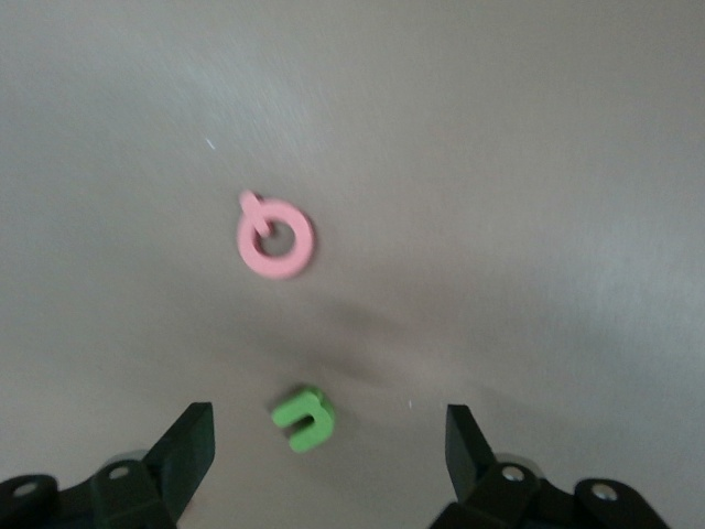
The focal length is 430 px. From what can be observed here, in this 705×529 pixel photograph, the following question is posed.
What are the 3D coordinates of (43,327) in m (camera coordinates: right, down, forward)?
(-0.152, 0.028, 0.205)

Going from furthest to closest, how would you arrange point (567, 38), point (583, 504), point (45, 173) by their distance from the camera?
point (45, 173), point (567, 38), point (583, 504)

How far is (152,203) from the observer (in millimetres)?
192

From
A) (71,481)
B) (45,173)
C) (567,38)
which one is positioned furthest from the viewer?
(71,481)

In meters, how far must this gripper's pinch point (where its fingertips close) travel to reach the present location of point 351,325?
0.048

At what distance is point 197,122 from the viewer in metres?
0.185

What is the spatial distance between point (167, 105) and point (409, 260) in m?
0.125

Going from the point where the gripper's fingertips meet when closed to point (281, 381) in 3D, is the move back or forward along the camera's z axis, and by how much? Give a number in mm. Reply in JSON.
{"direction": "forward", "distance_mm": 36}

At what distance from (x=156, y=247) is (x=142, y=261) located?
10mm

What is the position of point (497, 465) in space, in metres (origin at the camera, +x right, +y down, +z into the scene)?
(0.037, 0.051, 0.111)

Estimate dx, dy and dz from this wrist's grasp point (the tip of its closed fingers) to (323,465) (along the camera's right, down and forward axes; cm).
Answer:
(-0.5, 3.2, 4.0)

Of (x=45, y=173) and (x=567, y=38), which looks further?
(x=45, y=173)

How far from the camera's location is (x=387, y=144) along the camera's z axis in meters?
0.181

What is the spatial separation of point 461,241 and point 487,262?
0.048ft

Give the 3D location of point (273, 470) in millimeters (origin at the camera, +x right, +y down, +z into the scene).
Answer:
(-40, 98, 207)

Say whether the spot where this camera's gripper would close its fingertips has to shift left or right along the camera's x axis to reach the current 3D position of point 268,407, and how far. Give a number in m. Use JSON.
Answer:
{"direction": "left", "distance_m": 0.031}

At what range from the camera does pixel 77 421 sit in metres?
0.211

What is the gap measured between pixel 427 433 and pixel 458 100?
5.84 inches

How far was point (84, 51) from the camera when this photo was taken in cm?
18.5

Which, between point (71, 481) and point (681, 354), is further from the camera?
point (71, 481)

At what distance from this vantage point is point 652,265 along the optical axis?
18.0cm

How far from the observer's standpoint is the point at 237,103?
0.601ft

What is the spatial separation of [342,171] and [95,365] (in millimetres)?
152

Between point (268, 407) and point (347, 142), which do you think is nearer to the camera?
point (347, 142)

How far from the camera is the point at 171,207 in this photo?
0.629 ft

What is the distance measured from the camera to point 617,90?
0.562 ft

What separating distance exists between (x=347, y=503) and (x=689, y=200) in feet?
0.668
